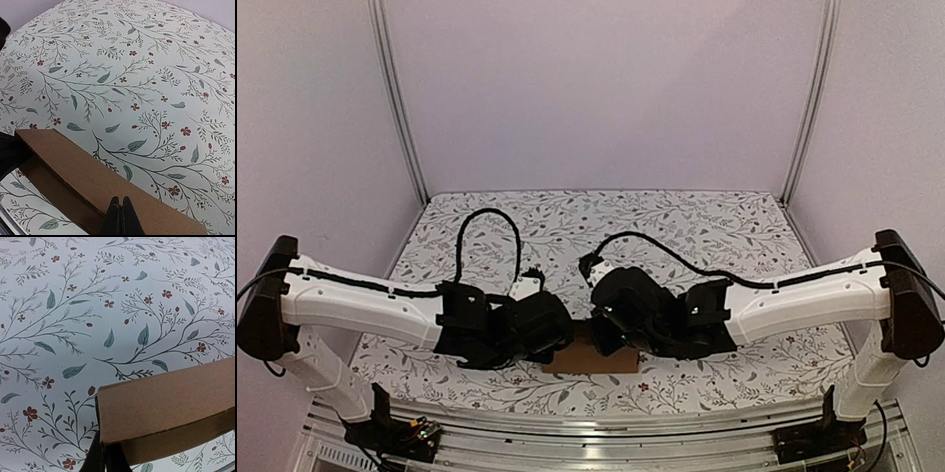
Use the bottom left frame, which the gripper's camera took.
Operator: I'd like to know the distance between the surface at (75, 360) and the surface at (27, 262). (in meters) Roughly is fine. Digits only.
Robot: 0.21
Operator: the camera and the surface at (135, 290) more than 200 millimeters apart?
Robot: yes
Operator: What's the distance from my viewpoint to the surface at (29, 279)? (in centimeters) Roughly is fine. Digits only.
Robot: 23
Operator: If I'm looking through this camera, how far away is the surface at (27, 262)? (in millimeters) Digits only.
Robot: 239
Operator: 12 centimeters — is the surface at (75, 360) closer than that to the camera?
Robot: no
